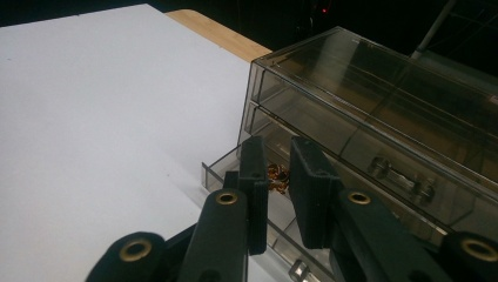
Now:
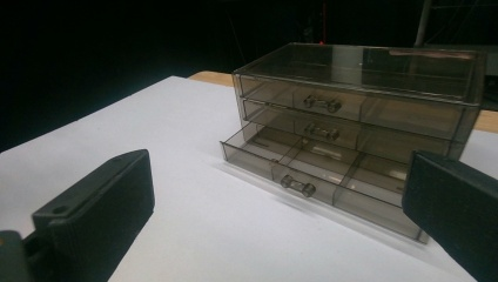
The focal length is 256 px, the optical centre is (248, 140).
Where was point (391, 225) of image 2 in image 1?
out of view
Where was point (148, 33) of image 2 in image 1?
out of view
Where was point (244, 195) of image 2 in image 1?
hidden
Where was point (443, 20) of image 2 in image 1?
[451, 30]
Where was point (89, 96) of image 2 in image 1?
out of view
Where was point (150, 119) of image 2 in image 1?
[101, 68]
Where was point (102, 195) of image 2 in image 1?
on the gripper
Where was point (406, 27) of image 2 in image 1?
[416, 25]
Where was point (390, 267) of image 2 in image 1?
out of view
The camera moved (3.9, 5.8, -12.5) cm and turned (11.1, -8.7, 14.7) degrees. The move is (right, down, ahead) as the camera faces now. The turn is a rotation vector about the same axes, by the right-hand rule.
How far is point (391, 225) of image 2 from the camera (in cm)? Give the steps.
Match in image 1: out of view, so can't triangulate
Depth ~ 21.4 cm
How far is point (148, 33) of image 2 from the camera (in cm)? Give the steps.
Match in image 1: out of view, so can't triangulate
Depth ~ 94.0 cm
